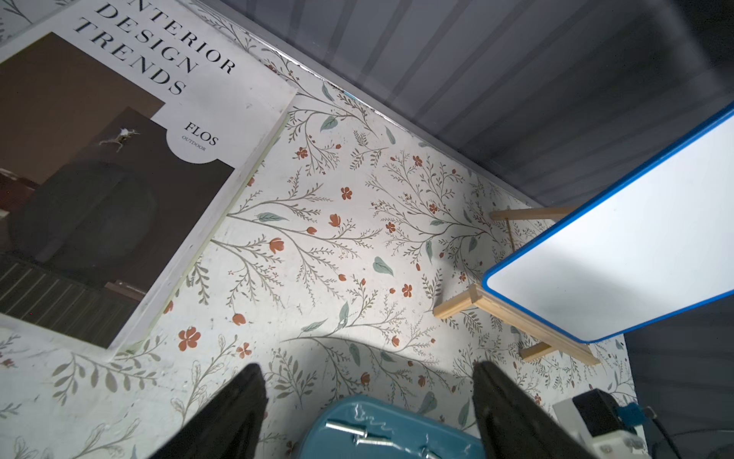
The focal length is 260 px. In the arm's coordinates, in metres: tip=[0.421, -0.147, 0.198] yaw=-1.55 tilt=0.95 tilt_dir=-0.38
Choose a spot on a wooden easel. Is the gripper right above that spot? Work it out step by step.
Wooden easel: pixel (475, 297)
Spot straight below the gripper: (276, 353)
Error right in the image ≈ 0.182 m
Error up in the image ≈ 0.048 m
Image right, in the arm's axes = (cos(yaw), sin(yaw)) = (cos(-1.55), sin(-1.55)) = (0.021, -1.000)
Image up, in the arm's axes = (-sin(yaw), cos(yaw)) = (1.000, 0.021)
Move = error right · image right + error up · image up = 0.182 · (0.021, -1.000) + 0.048 · (1.000, 0.021) = (0.052, -0.181) m
Goal = tip + move = (0.421, -0.147) + (0.052, -0.181) = (0.473, -0.328) m
Length of the move = √(0.052² + (-0.181)²) = 0.188 m
Lined up (within 0.02 m)? 0.188 ≥ 0.02, so no
